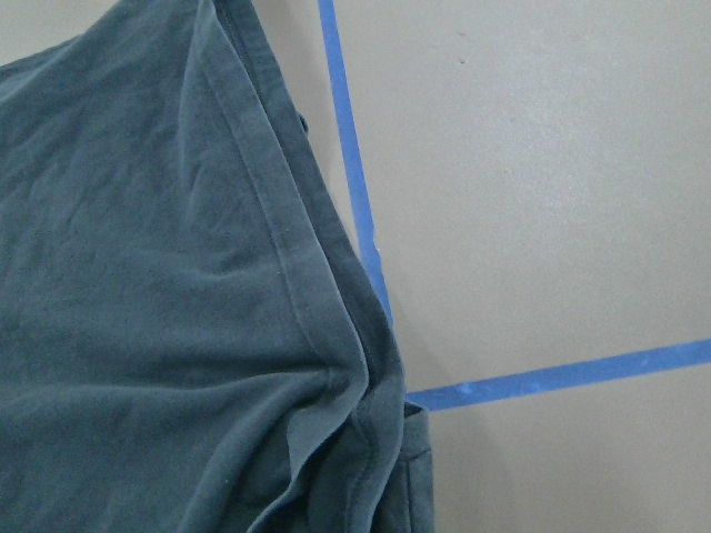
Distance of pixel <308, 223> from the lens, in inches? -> 10.9 inches
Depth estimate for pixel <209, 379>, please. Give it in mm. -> 247 millimetres
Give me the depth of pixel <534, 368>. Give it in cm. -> 23.0 centimetres
